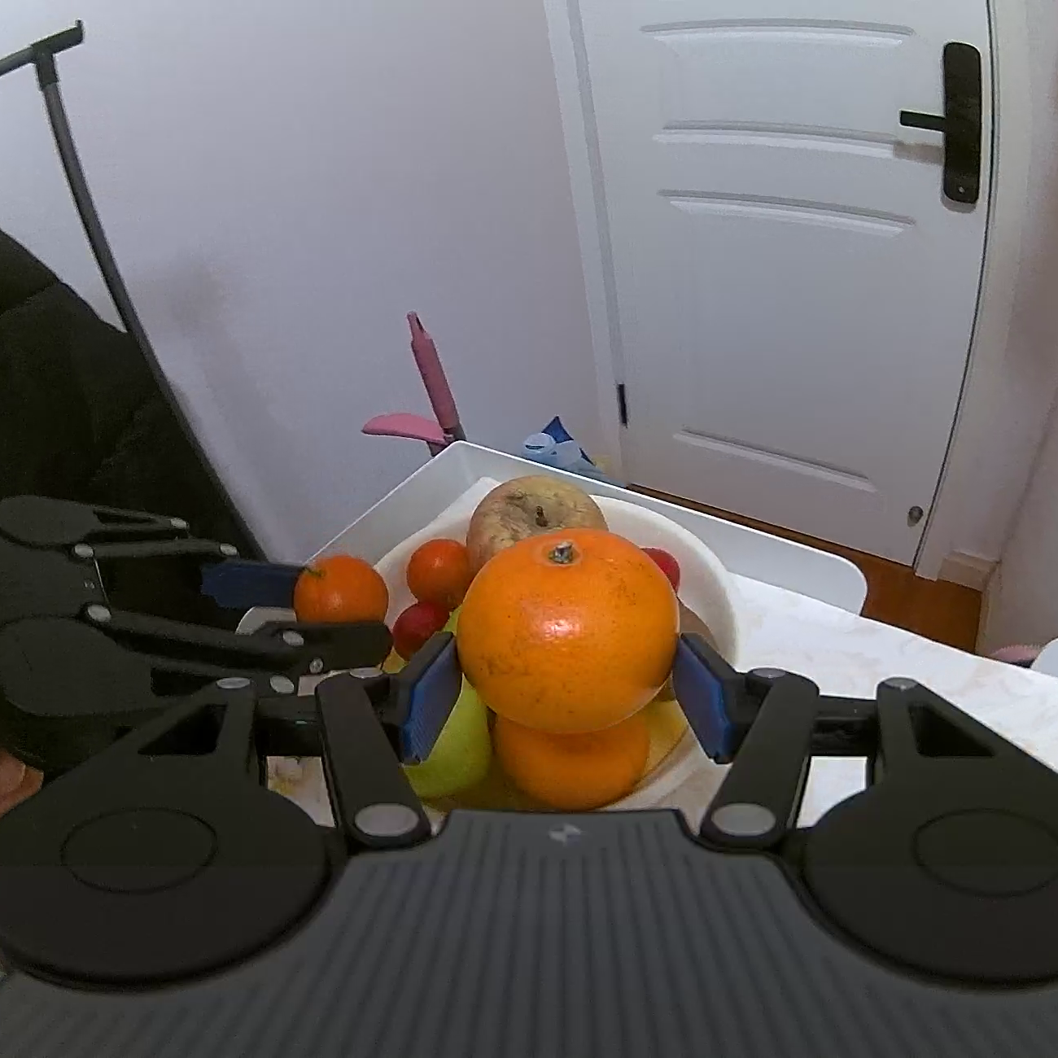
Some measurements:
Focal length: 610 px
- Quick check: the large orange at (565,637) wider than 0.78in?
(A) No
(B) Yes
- B
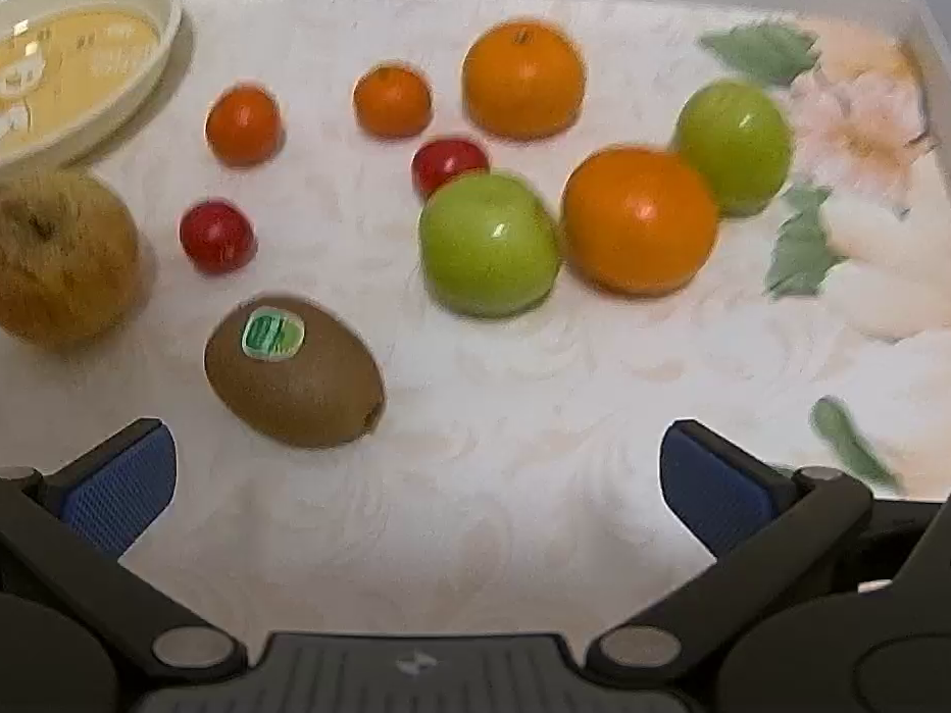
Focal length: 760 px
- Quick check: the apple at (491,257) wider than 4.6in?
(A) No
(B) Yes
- A
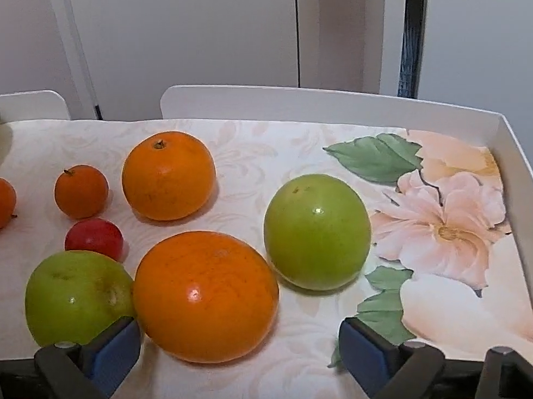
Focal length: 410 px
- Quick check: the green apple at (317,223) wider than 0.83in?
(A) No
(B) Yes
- B
